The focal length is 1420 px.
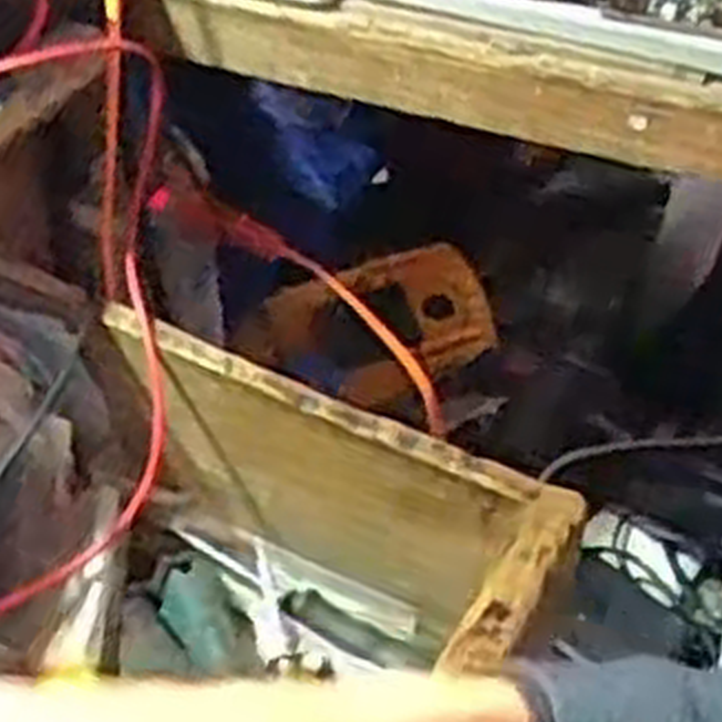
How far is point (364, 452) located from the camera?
539 millimetres

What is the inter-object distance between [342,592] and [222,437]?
0.262 feet

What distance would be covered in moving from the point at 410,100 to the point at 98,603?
0.230 m

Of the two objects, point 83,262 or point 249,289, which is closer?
point 83,262

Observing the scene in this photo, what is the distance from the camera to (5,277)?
1.900 ft

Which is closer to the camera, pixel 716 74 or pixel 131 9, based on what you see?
pixel 716 74

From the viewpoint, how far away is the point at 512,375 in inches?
37.82

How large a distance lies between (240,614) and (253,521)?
0.040 metres

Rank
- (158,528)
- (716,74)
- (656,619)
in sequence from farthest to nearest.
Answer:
(656,619)
(158,528)
(716,74)

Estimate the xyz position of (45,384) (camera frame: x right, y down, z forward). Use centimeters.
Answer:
(-12.3, 0.9, 56.2)

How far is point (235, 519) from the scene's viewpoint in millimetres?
593

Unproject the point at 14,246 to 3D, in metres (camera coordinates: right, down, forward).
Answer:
(-0.149, -0.049, 0.618)

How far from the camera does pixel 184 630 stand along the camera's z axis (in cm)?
54.8

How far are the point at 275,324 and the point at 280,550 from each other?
0.868 ft

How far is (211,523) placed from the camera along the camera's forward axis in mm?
595

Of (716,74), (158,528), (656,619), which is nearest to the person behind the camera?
(716,74)

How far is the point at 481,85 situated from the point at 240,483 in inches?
7.36

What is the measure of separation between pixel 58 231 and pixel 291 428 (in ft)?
0.536

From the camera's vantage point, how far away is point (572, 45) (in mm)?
543

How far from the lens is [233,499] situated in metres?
0.588

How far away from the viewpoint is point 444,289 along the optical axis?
0.936 metres

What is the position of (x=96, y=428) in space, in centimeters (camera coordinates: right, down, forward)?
(-10.6, 2.7, 58.1)
